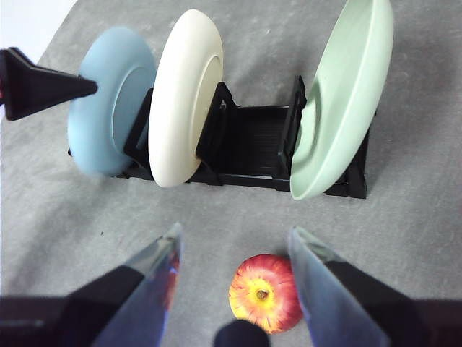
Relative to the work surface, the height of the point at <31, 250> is 0.0 cm.
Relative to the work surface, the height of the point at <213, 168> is 2.8 cm.
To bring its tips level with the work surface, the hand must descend 22.6 cm.
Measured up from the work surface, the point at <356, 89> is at 16.7 cm.
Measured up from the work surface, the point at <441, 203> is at 0.0 cm.
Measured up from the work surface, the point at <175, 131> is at 14.2 cm.
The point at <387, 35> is 16.9 cm above the work surface.
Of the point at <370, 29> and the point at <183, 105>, the point at <370, 29> is higher.
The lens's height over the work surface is 34.4 cm.
